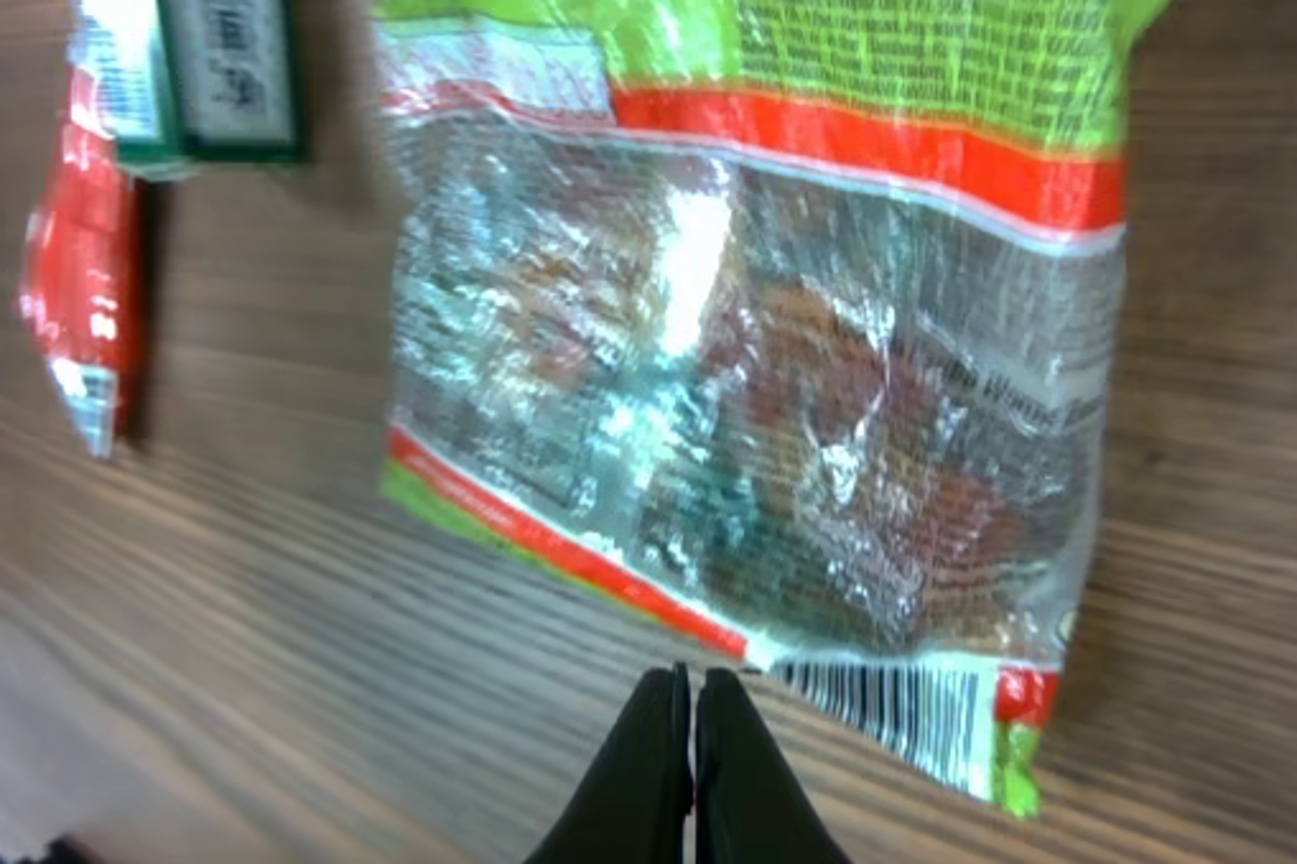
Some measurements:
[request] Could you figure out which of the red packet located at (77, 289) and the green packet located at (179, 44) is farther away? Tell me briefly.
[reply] The red packet lies farther out.
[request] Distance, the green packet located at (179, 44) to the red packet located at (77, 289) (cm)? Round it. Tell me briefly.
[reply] Best guess: 10 cm.
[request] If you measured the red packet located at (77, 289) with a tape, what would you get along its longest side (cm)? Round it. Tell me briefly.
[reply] Probably 11 cm.
